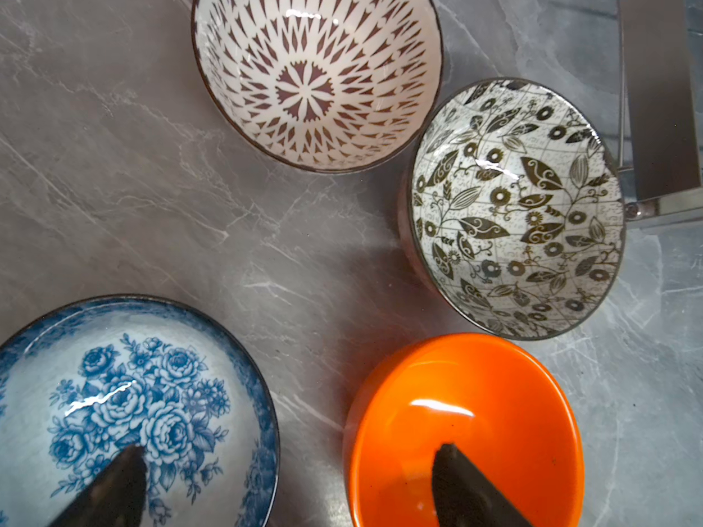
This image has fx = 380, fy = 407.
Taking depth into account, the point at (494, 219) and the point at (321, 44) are 139 millimeters apart.
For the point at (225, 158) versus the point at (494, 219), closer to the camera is the point at (225, 158).
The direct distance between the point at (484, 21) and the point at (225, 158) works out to 195 millimeters.
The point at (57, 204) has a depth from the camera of 170 millimeters.
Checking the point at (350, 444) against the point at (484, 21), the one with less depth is the point at (350, 444).
